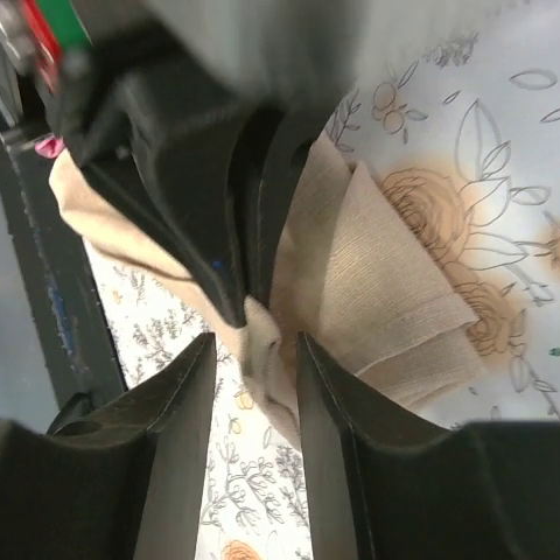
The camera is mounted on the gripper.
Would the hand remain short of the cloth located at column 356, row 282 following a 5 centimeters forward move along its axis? No.
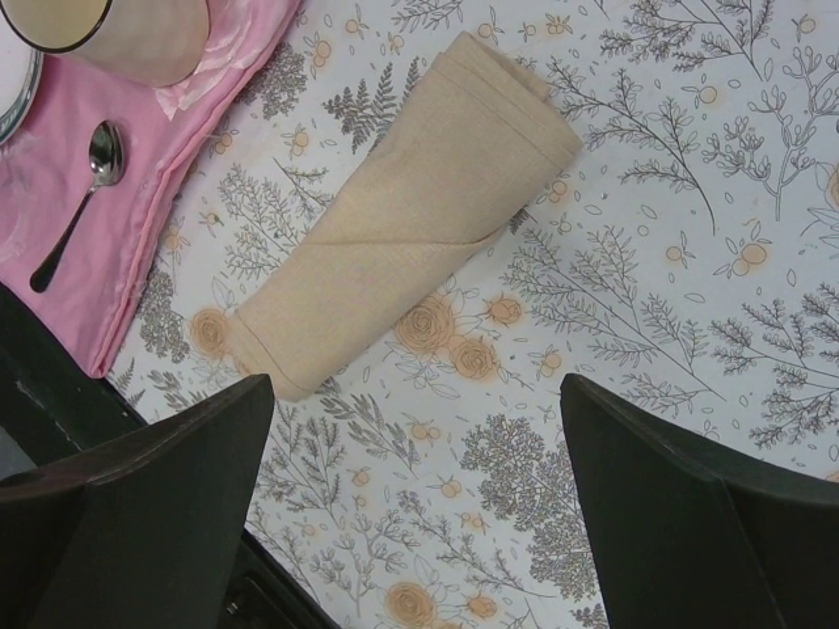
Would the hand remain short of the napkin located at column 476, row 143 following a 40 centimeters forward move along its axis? No.
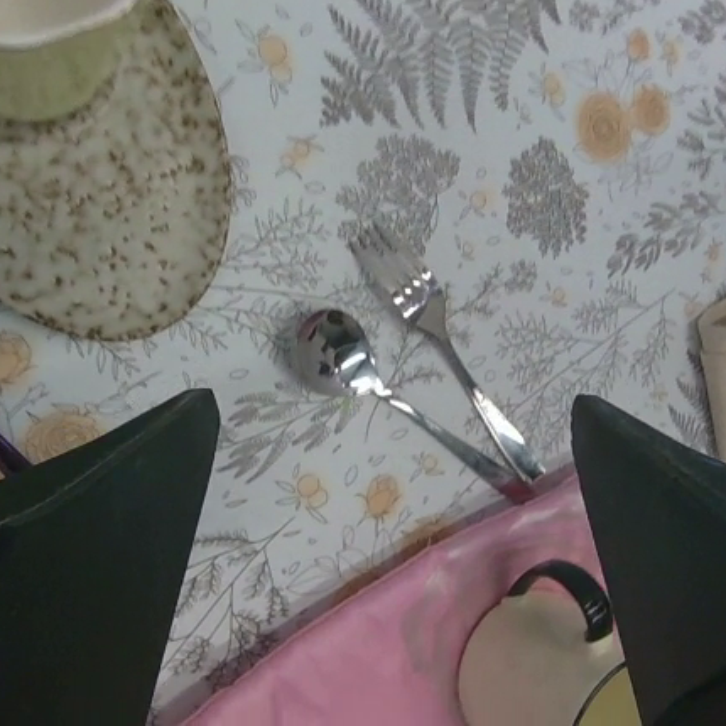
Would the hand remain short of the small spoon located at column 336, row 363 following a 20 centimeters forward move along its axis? No.
